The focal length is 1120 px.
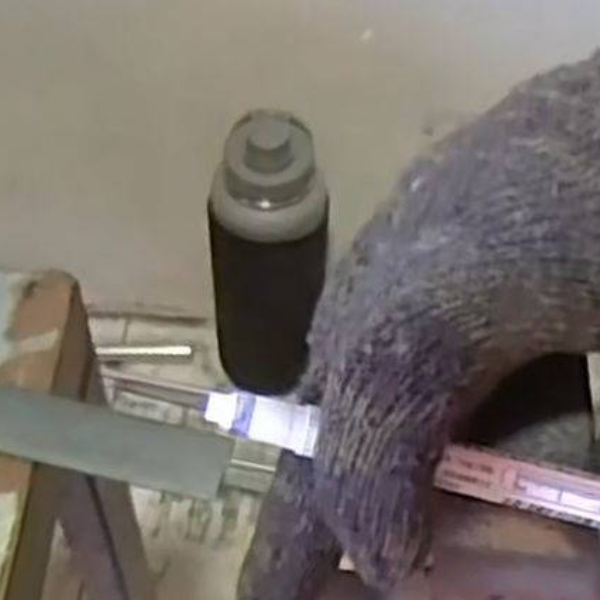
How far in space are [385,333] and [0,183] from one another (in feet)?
2.647

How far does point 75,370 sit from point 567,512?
22.0 cm

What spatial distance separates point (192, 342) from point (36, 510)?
2.281 ft

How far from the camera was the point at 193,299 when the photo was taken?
42.75 inches

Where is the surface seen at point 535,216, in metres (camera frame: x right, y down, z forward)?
(0.048, -0.017, 0.229)

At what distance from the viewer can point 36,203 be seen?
3.241ft

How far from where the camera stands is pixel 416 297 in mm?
223

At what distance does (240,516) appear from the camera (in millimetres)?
958

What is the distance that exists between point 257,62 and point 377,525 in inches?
26.92

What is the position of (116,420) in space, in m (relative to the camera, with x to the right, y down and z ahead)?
(-0.062, 0.041, 0.378)

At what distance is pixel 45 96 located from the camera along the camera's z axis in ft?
2.943

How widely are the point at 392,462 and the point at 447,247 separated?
47 millimetres

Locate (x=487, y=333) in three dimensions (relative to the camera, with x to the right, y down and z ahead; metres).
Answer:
(0.037, 0.007, 0.220)

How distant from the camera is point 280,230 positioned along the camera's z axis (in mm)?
870

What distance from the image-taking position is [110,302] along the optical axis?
108.8 centimetres

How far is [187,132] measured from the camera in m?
0.927

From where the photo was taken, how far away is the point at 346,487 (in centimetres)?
22.0
